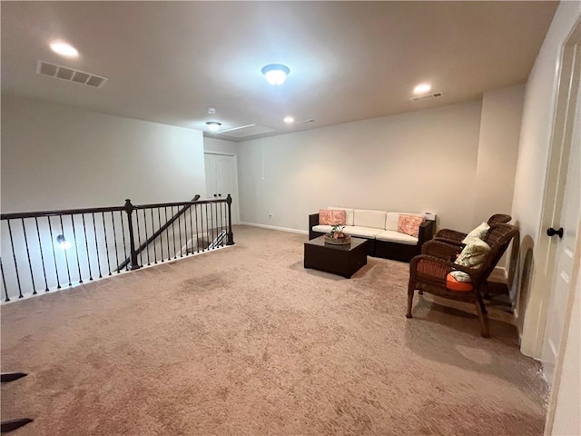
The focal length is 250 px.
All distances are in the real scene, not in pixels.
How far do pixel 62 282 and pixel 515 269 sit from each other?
263 inches

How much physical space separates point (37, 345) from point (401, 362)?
2.94 metres

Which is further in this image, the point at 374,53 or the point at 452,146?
the point at 452,146

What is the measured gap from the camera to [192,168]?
602cm

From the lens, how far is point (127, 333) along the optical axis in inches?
86.5

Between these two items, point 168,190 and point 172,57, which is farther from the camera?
point 168,190

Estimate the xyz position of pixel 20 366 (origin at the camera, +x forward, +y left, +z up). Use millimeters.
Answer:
(1809, 1991, -1094)

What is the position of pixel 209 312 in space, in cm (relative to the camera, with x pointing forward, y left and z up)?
(254, 84, -98)

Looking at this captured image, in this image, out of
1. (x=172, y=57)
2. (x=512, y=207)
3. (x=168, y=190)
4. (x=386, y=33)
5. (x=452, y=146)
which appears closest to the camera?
(x=386, y=33)

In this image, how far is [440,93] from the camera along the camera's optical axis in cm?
358

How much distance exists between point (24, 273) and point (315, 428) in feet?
16.4

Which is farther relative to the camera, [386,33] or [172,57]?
[172,57]

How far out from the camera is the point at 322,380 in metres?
1.68

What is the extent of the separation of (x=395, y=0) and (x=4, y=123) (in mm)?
5223

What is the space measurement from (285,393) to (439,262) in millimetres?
1748

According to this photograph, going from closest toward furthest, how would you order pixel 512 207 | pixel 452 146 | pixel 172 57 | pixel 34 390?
pixel 34 390 < pixel 172 57 < pixel 512 207 < pixel 452 146

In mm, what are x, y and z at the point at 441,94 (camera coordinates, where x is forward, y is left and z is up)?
(3625, -2234, 1831)

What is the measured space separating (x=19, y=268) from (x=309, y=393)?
4893mm

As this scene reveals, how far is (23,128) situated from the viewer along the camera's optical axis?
3711 mm

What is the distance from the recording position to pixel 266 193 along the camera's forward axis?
7109mm

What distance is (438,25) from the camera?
6.68ft

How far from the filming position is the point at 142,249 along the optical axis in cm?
512

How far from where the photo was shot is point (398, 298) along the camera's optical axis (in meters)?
2.82
